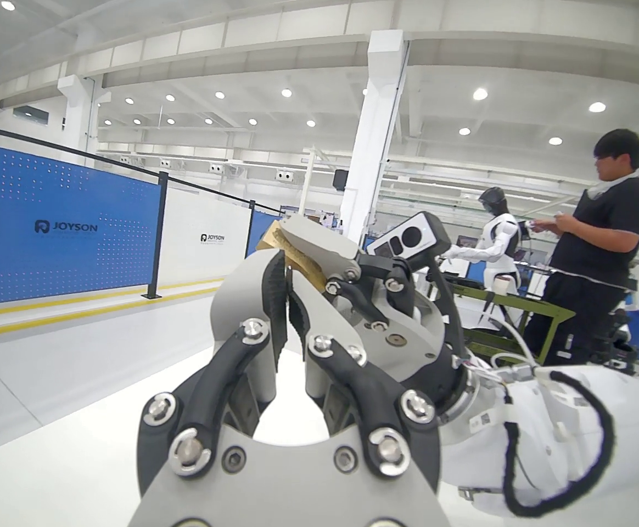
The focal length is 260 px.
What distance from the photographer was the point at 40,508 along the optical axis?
19.7 centimetres

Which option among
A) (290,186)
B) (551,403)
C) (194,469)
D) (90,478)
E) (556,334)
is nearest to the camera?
(194,469)

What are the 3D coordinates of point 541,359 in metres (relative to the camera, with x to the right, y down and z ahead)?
(1.399, 0.601, 1.656)

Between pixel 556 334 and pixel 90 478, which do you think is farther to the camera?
pixel 556 334

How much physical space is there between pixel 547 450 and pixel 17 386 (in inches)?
69.90

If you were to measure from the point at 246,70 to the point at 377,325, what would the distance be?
6.225 m

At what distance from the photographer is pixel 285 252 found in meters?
0.159

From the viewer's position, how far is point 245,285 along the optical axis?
0.114 meters

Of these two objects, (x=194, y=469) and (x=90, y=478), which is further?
(x=90, y=478)

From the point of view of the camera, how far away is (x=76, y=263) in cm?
167.2

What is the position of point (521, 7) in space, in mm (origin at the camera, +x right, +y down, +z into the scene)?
(2220, -2796, 2795)

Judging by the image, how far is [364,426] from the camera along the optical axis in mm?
70

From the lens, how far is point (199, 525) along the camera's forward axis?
4.9 centimetres

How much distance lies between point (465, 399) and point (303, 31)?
501.0 centimetres

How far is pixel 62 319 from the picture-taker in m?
1.559

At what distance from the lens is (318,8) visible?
369.3cm

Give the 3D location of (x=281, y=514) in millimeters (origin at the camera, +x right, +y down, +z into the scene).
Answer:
(-8, 56, 53)

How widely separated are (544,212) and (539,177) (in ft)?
3.392

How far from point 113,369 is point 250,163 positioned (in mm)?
6784

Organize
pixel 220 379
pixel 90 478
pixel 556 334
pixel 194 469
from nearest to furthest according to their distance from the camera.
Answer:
pixel 194 469 → pixel 220 379 → pixel 90 478 → pixel 556 334

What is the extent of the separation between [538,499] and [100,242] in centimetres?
242.8

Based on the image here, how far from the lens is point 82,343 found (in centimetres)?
139.9

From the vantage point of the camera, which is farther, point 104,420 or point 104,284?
point 104,284
